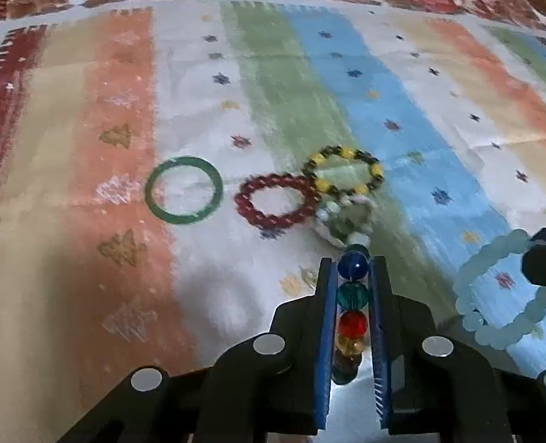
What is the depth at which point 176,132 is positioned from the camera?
0.405m

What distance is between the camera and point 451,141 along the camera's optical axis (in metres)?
0.455

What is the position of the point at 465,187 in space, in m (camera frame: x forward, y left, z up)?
(0.406, -0.216, 0.035)

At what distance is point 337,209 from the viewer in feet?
1.204

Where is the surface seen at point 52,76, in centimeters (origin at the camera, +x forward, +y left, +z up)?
(44.0, 30.2, 17.7)

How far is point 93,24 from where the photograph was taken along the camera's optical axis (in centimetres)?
52.7

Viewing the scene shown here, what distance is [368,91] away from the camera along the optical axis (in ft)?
1.637

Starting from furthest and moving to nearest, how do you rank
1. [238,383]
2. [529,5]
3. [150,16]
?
[529,5] > [150,16] > [238,383]

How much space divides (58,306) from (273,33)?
491 mm

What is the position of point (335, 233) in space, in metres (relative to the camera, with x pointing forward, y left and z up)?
(0.350, -0.056, -0.011)

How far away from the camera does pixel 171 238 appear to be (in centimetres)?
32.7

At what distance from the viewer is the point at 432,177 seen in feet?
1.350

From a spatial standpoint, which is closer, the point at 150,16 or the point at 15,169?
the point at 15,169

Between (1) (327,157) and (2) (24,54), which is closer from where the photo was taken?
(1) (327,157)

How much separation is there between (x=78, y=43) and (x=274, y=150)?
0.358m

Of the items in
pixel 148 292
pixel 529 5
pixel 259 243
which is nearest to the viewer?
pixel 148 292

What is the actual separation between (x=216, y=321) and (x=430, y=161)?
0.302m

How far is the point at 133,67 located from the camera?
0.469 m

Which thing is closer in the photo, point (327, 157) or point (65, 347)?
point (65, 347)

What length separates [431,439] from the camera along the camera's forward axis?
0.778 feet

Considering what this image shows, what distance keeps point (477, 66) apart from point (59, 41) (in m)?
0.715

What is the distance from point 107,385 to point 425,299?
0.860ft

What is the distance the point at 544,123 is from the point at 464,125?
0.627ft
